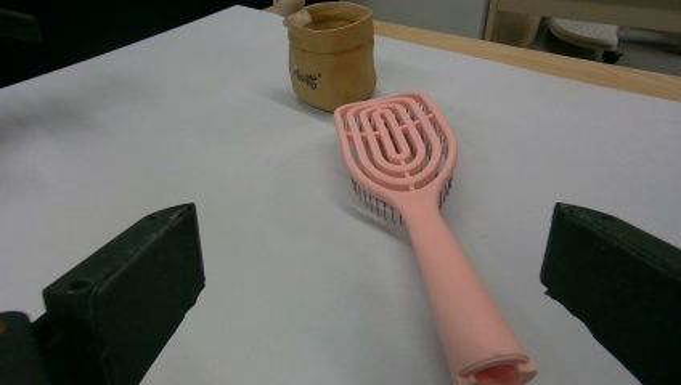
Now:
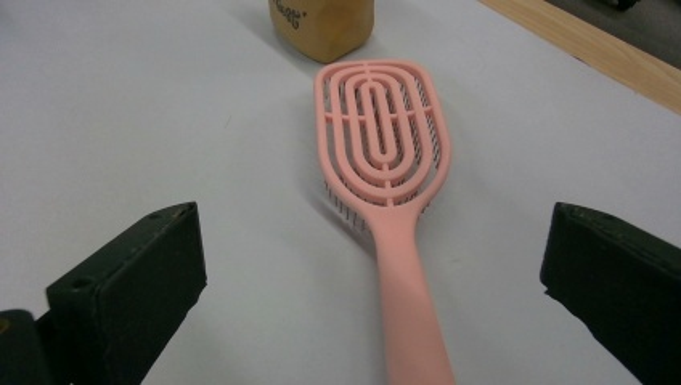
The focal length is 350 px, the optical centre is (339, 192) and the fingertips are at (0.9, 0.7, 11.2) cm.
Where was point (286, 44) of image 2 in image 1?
[308, 106]
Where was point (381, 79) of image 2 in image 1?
[388, 106]
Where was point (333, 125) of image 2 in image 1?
[354, 141]
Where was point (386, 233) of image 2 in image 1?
[412, 211]
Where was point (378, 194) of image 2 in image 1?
[400, 183]
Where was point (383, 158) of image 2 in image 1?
[399, 156]
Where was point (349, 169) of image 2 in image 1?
[372, 168]
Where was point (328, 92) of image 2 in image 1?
[346, 120]
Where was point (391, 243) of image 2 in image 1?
[419, 219]
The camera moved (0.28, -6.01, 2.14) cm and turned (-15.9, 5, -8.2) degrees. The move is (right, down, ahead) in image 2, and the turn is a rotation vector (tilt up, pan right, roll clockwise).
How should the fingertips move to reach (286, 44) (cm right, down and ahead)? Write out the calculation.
In image 1: (308, 106)
Lens distortion: small
Corrected for the turn = (308, 106) rotated by (15.9, -5, 8.2) degrees = (293, -16)
Disparity in y = -16 - 44 = -60 px
Pixels from centre = -16 - 192 = -208 px
Depth = (focal length * move down - pixels from centre * move ahead) / disparity = (350 * (-6.01) - (-208) * 2.14) / (-60) = (-2103.5 - (-445.12)) / (-60) = -1658.38 / (-60) = 27.6 cm
Right of the camera = (x - centre x) * depth / focal length = (286 - 339) * 27.6 / 350 = -4.2 cm
Down from the camera = (y - centre y) * depth / focal length = (44 - 192) * 27.6 / 350 = -11.7 cm
From the fingertips = (right, down, depth) - fingertips = (-4.2, -11.7, 27.6) - (0.9, 0.7, 11.2) = (-5.1, -12.4, 16.4) cm
Between the fingers? no
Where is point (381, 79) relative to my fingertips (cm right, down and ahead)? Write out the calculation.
In image 1: (388, 106)
Lens distortion: small
Corrected for the turn = (388, 106) rotated by (15.9, -5, 8.2) degrees = (381, 1)
Disparity in y = 1 - 79 = -78 px
Pixels from centre = 1 - 192 = -191 px
Depth = (focal length * move down - pixels from centre * move ahead) / disparity = (350 * (-6.01) - (-191) * 2.14) / (-78) = (-2103.5 - (-408.74)) / (-78) = -1694.76 / (-78) = 21.7 cm
Right of the camera = (x - centre x) * depth / focal length = (381 - 339) * 21.7 / 350 = 2.6 cm
Down from the camera = (y - centre y) * depth / focal length = (79 - 192) * 21.7 / 350 = -7.0 cm
From the fingertips = (right, down, depth) - fingertips = (2.6, -7.0, 21.7) - (0.9, 0.7, 11.2) = (1.7, -7.7, 10.5) cm
Between the fingers? no
